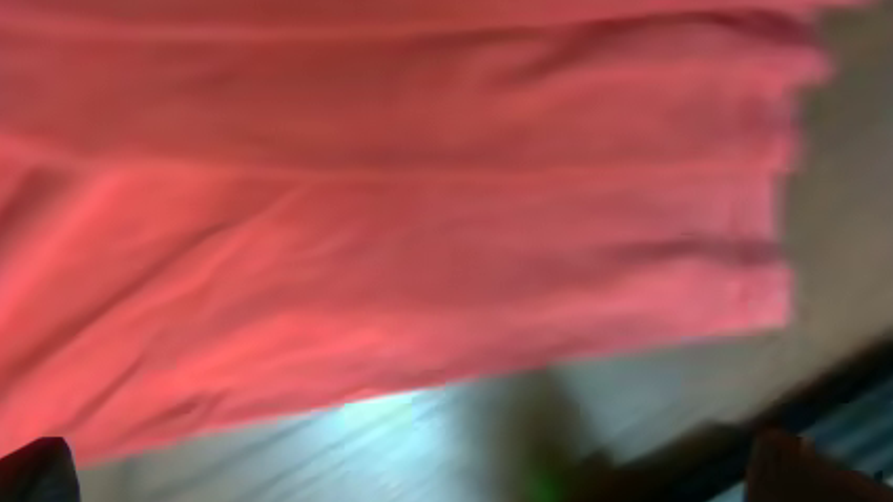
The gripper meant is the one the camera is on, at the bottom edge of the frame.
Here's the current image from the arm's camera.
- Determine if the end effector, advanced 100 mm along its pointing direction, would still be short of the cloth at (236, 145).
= Yes
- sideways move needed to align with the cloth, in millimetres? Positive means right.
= -70
